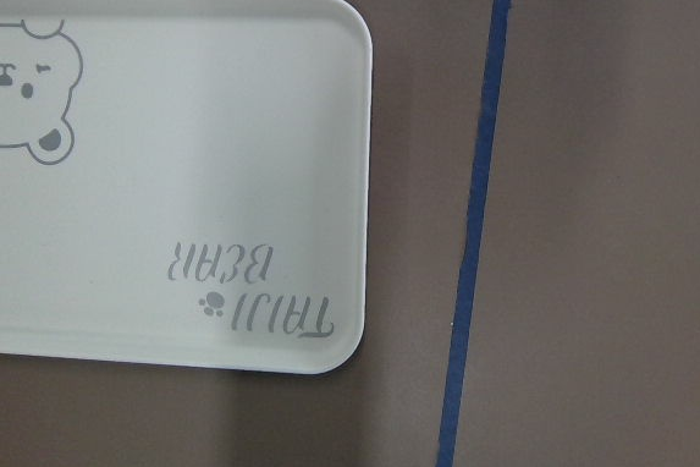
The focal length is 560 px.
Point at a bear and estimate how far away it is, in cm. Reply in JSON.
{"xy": [42, 65], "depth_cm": 35.2}
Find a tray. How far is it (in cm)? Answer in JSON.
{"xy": [186, 132], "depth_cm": 34.6}
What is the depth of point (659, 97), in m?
0.33
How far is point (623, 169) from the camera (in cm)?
32.8
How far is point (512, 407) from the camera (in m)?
0.34
